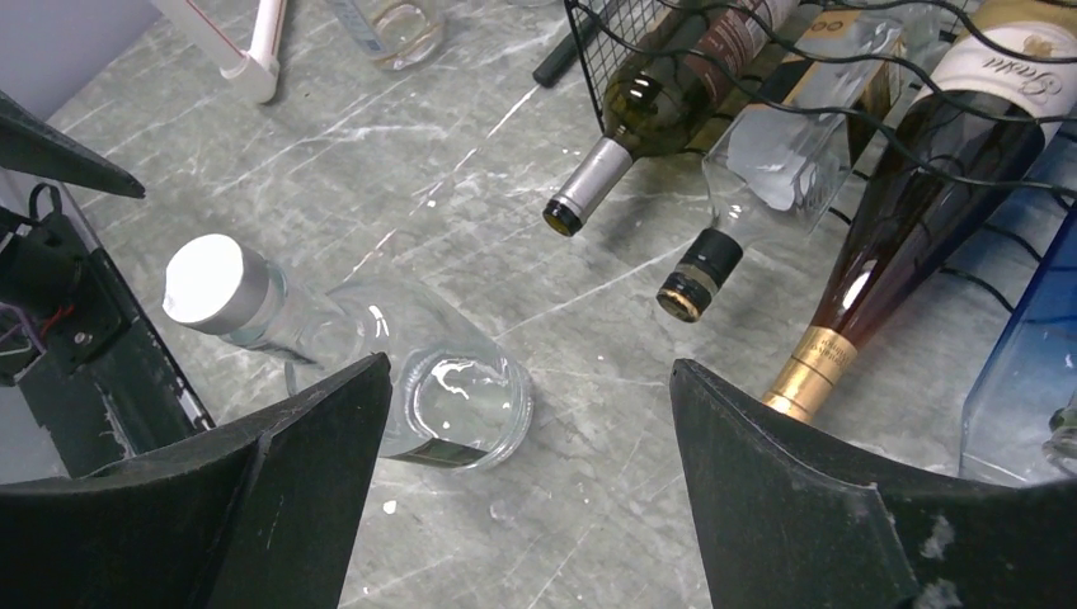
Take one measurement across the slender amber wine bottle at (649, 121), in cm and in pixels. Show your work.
Physical size ≈ 6.7 cm
Endpoints: (606, 90), (683, 146)
Size in the image = sqrt((683 - 606)^2 + (146 - 90)^2) = 95 px
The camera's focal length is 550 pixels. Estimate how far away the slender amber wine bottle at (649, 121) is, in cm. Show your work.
Depth = focal length * physical size / size in the image = 550 * 6.7 / 95 = 38.8 cm
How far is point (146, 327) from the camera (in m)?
0.50
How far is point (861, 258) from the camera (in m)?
0.32
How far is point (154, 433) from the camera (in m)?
0.46
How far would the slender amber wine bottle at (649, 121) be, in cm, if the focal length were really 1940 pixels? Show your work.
Depth = focal length * physical size / size in the image = 1940 * 6.7 / 95 = 136.8 cm
